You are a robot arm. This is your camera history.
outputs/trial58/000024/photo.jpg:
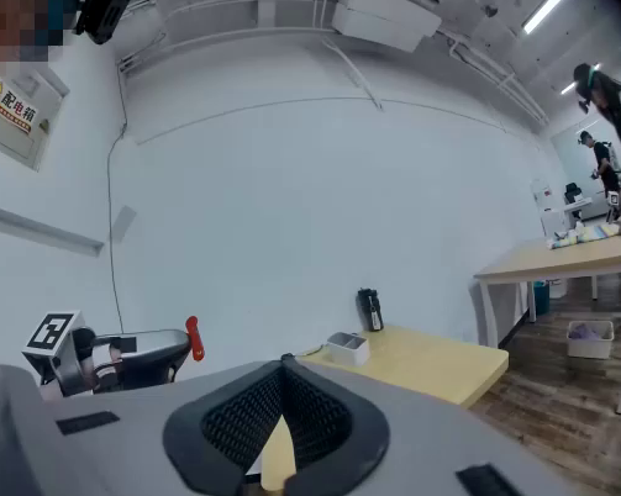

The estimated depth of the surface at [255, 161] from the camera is 90.8 centimeters.
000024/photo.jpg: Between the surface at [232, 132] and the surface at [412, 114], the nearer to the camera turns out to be the surface at [232, 132].
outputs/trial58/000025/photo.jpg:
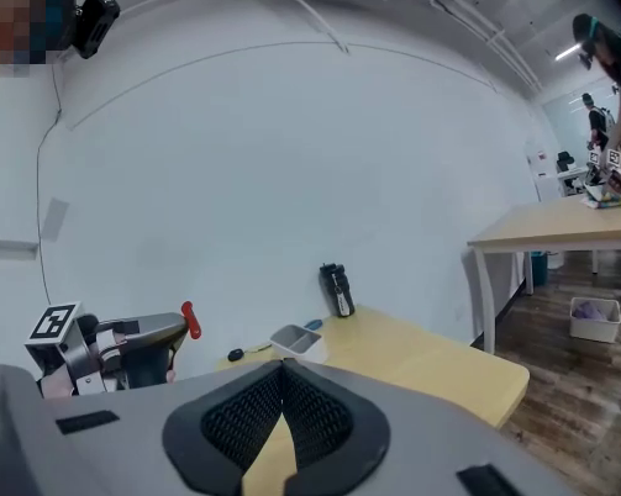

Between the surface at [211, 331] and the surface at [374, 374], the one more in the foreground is the surface at [374, 374].
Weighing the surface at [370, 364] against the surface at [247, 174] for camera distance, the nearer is the surface at [370, 364].
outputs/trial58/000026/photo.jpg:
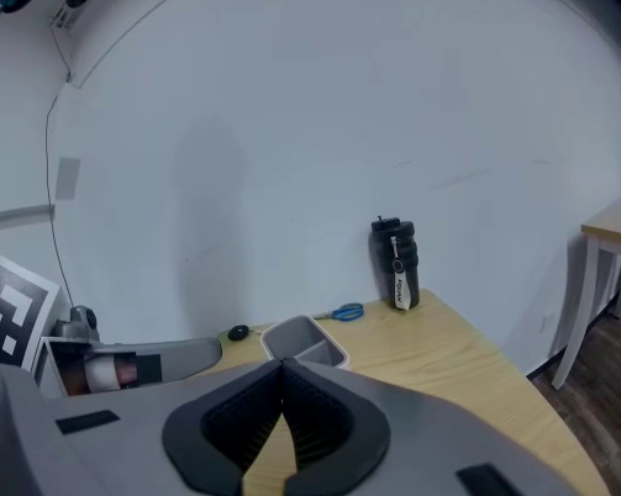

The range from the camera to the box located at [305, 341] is 30.5 centimeters.
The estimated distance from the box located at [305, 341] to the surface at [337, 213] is 27.9 centimeters.
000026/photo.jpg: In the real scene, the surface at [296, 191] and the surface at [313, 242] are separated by 12.3 centimeters, point to point.
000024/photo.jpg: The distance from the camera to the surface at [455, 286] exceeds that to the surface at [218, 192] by 17.9 centimeters.
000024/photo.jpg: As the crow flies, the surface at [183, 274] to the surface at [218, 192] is 42.4 centimeters.
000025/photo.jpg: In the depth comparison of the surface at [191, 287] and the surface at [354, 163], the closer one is the surface at [191, 287].
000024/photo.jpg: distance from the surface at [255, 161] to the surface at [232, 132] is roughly 25.1 centimeters
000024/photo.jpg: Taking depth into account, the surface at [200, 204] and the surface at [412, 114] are 170.8 centimeters apart.
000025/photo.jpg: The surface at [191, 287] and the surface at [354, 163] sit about 82.8 centimeters from each other.
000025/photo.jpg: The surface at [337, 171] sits 76.0 centimeters from the camera.
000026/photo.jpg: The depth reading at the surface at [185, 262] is 46.8 centimeters.
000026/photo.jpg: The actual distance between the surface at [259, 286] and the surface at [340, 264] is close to 21.3 centimeters.
